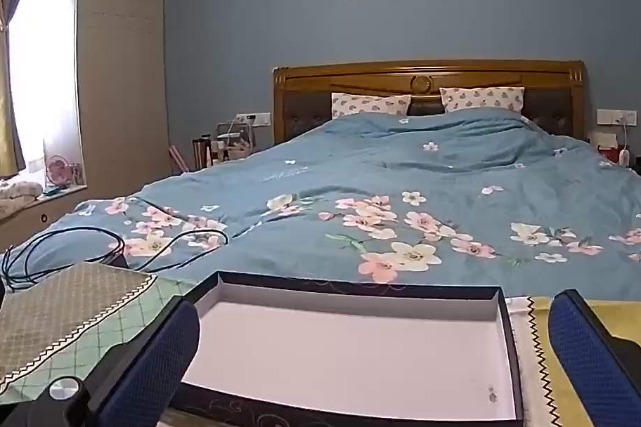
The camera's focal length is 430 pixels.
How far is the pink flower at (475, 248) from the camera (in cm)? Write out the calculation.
True size ≈ 8.4 cm
Edges: (451, 242), (494, 253)
Apparent size = √((494 - 451)² + (253 - 242)²) = 44 px
Distance from the camera = focal length · true size / apparent size = 430 · 8.4 / 44 = 82.1 cm
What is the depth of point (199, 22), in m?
2.709
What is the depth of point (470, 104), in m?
2.139
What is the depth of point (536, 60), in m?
2.194
